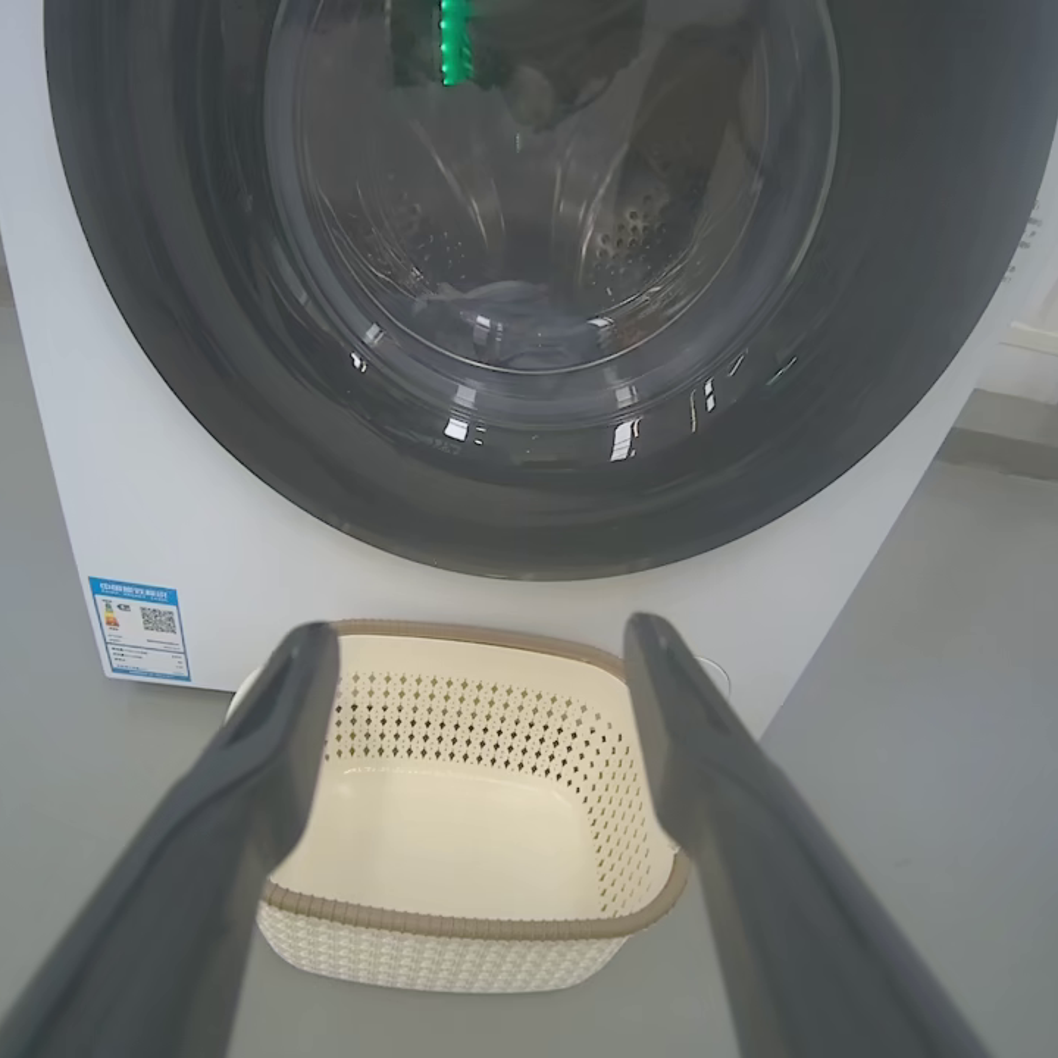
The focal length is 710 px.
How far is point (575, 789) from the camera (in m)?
0.56
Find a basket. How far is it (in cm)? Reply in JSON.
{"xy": [472, 879], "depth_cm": 50.2}
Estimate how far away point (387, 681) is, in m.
0.53
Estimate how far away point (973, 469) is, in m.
1.28
